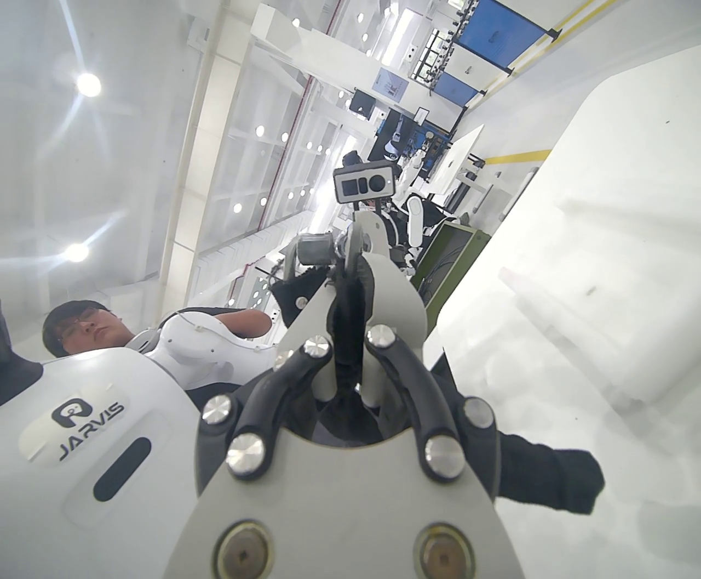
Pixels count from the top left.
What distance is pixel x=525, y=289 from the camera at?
Close to 0.389 metres.

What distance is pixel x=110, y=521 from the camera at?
Close to 0.218 metres.

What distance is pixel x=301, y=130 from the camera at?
Close to 5.748 metres.

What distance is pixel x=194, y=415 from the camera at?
Close to 0.344 metres.

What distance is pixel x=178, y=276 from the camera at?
Close to 4.480 metres.

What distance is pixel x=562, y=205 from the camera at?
Close to 0.407 metres.

